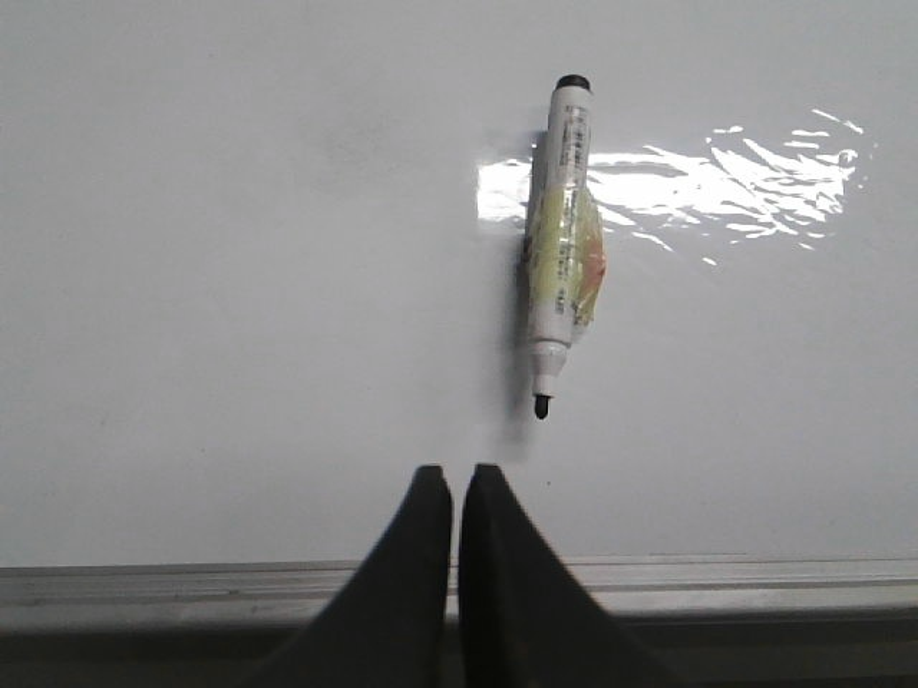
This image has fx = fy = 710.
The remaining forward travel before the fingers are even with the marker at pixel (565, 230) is 0.148 m.
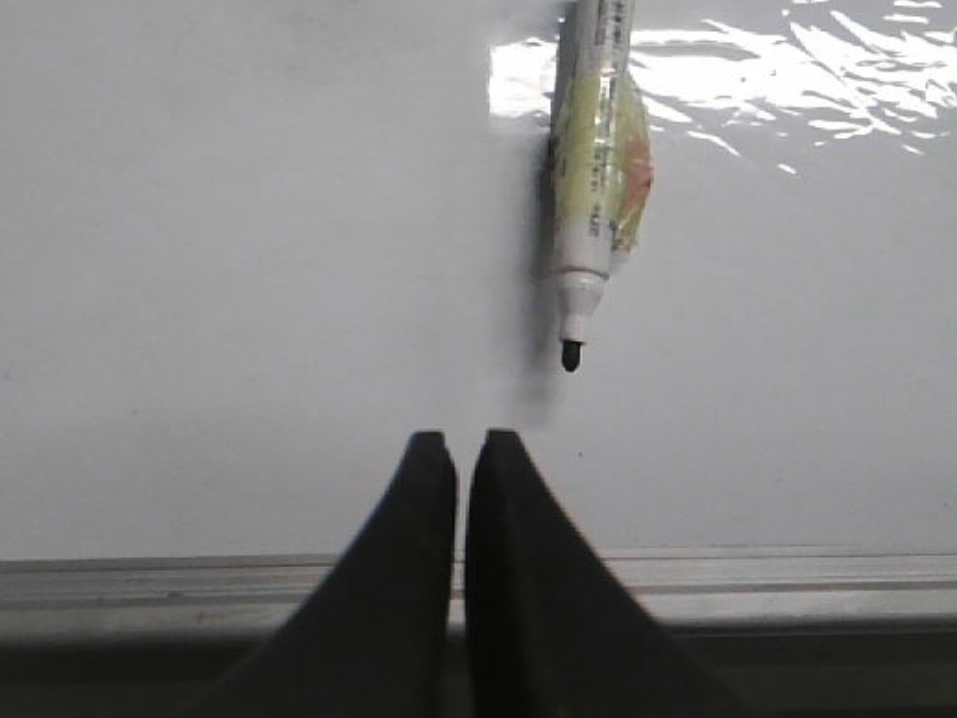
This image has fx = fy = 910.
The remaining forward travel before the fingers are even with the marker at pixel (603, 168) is 0.140 m.
